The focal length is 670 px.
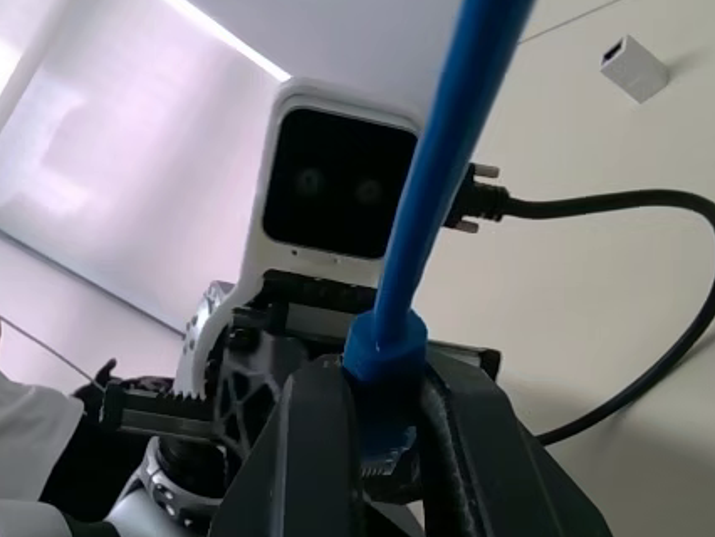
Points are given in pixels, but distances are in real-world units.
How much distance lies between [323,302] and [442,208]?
4.77 inches

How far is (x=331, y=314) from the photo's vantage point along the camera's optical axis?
0.187 metres

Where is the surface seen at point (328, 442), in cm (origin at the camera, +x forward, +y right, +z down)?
(6.9, -0.3, 1.8)

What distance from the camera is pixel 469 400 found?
7.8 cm

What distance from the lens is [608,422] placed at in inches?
11.33

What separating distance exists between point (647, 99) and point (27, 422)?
0.837 meters

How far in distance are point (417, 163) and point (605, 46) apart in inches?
18.68

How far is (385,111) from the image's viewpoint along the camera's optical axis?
18.3 centimetres

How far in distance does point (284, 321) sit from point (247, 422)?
32 millimetres

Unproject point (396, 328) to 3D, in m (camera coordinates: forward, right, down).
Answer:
(0.087, 0.005, 0.008)

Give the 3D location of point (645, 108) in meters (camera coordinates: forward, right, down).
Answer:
(0.408, 0.169, -0.094)

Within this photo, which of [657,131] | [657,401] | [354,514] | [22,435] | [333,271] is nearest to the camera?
[354,514]

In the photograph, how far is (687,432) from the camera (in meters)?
0.255

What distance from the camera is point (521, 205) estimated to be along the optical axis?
0.212 m

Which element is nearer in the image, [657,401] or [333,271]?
[333,271]

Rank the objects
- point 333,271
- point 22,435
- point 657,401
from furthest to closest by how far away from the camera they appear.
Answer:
point 22,435
point 657,401
point 333,271

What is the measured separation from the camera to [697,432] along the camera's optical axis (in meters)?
0.252

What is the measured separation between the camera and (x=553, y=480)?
0.068 m

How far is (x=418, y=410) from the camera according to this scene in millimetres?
90

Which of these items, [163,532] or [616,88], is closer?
[163,532]

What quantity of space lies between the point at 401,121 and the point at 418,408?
4.37 inches

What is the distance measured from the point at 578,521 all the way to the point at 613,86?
1.431ft

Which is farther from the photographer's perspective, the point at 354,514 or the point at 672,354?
the point at 672,354
